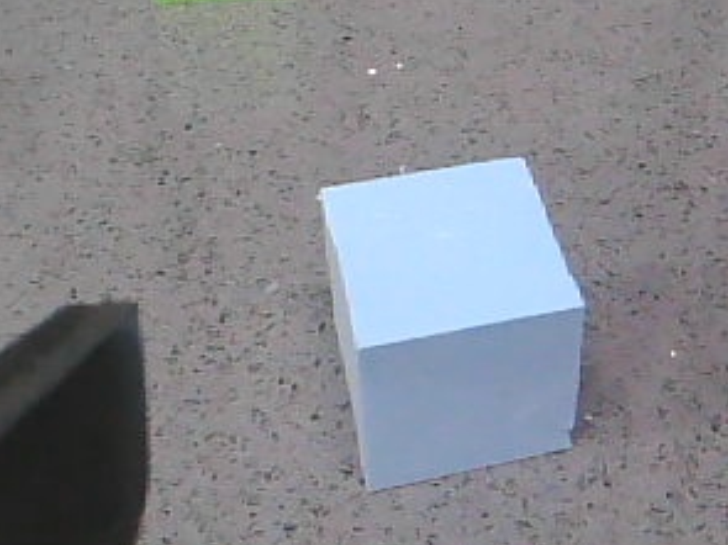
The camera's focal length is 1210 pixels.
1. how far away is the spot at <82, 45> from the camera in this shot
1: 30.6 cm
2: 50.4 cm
2
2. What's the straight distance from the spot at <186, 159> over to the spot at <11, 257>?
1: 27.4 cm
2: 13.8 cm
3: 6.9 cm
3
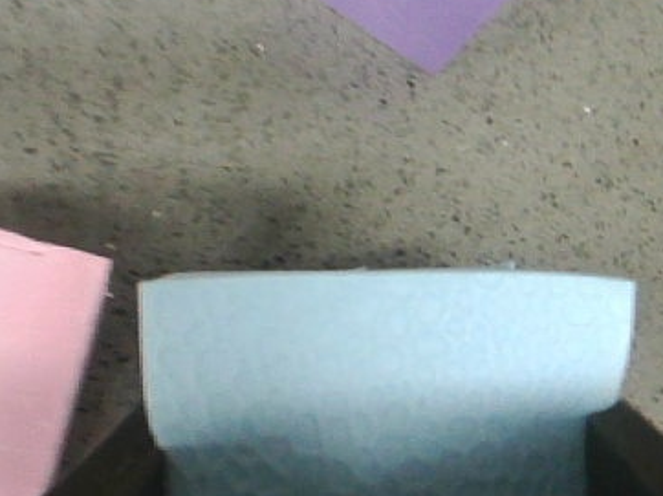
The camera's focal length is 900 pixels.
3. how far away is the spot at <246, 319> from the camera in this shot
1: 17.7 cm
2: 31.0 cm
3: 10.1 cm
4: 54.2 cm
3
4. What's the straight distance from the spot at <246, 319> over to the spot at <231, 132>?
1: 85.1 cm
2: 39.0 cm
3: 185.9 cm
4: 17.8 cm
4
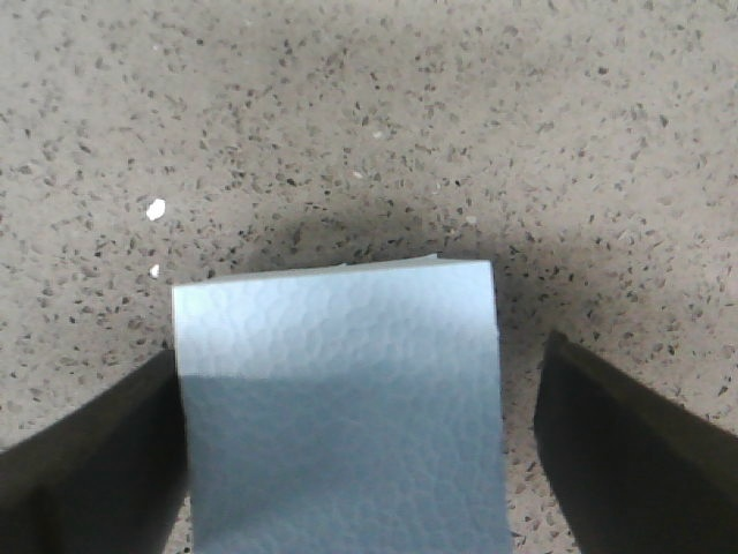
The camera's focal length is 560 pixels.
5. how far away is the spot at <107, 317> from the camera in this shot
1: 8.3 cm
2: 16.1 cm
2
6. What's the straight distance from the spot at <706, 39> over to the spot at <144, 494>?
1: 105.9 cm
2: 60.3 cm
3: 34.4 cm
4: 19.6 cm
4
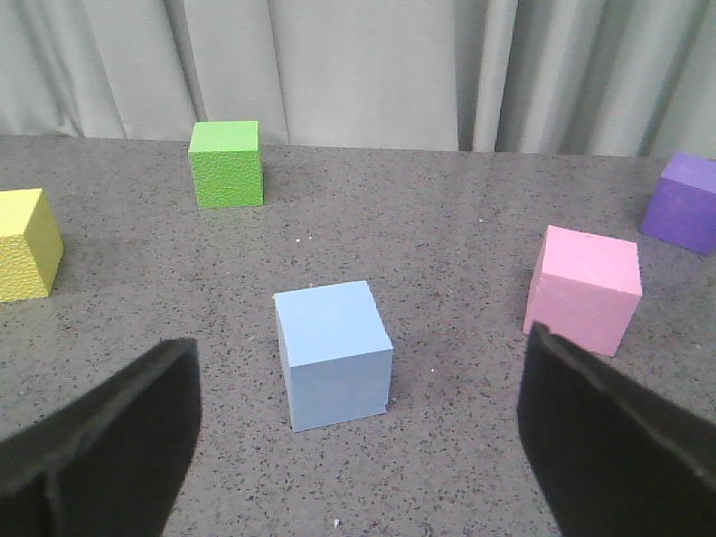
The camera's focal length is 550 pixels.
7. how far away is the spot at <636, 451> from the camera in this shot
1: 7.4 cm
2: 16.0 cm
1
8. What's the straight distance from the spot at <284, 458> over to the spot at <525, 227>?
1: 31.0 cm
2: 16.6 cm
1
